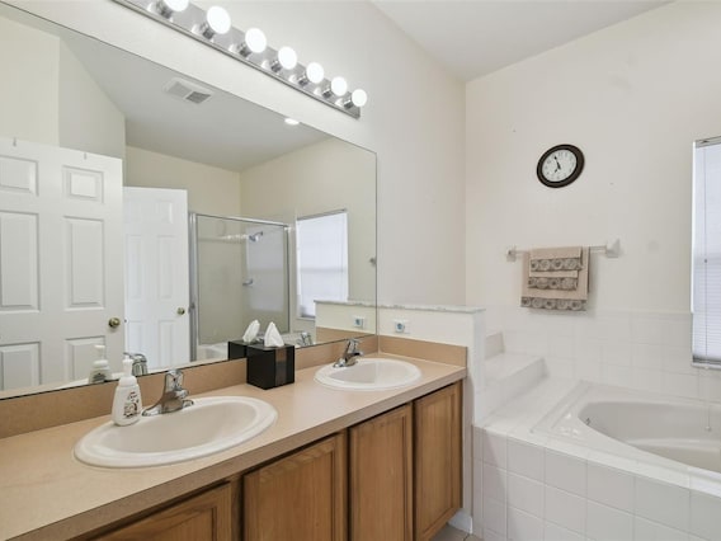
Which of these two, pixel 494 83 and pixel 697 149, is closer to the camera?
pixel 697 149

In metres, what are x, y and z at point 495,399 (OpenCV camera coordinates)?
(0.74, 0.70, 1.99)

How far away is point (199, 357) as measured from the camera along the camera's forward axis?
1.41 meters

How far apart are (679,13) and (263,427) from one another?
3.18 m

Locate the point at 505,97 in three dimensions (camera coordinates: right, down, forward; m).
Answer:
(1.15, -1.37, 2.88)

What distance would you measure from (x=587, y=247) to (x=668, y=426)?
3.78ft

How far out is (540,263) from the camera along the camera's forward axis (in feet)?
8.62

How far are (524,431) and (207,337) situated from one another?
1.48 m

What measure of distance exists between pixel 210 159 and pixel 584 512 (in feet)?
6.84

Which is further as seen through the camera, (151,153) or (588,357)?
(588,357)

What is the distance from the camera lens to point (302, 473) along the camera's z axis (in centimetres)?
108

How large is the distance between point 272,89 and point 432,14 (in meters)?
1.27

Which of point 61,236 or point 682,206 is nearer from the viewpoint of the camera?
point 61,236

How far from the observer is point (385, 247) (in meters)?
2.26

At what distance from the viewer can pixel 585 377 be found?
2495 mm

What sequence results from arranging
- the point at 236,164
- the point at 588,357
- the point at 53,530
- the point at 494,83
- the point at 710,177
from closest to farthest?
the point at 53,530 < the point at 236,164 < the point at 710,177 < the point at 588,357 < the point at 494,83

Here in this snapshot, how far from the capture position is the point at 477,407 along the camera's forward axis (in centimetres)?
182

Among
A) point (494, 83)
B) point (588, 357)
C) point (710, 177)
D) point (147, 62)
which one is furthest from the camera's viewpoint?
point (494, 83)

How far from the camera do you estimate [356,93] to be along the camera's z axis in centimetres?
201

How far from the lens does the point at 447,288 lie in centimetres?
282

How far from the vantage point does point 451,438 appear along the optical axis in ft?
5.61

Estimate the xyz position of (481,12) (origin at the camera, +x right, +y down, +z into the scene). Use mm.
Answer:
(750, -1596, 2257)

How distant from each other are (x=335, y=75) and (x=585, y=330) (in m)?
2.30
